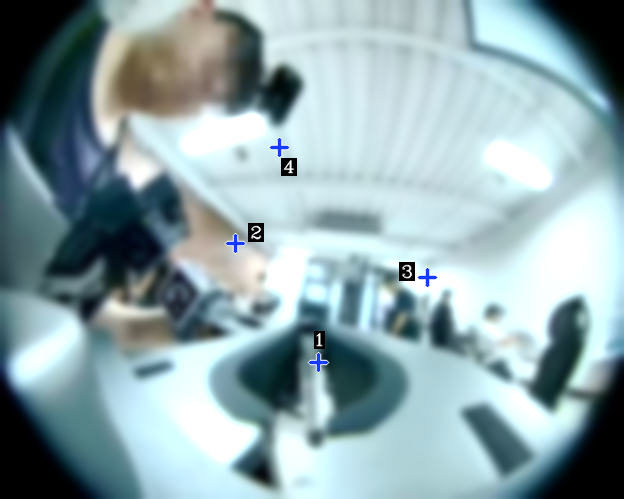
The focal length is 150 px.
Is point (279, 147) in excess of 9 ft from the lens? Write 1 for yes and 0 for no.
0

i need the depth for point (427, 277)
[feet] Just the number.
12.6

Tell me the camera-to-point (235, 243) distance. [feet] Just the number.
11.5

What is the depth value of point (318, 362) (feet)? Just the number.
0.3

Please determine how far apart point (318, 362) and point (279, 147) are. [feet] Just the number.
7.3

